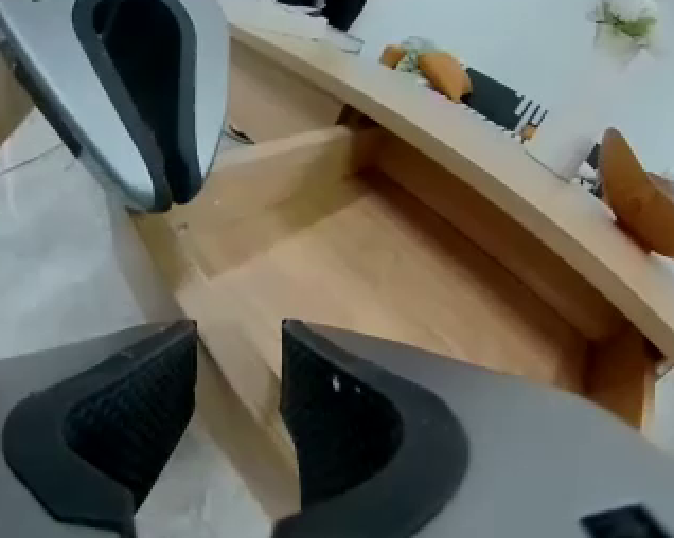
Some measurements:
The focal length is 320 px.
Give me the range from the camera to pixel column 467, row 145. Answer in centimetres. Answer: The camera is 27.7 centimetres from pixel column 467, row 145.
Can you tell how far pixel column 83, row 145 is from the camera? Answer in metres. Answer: Looks like 0.072 metres.
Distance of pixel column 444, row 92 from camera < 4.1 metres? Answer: yes
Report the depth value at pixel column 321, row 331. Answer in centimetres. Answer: I'd say 11.4 centimetres.
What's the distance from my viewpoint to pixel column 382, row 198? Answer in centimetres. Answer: Maybe 35.9 centimetres.
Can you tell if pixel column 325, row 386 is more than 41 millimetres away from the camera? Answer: yes
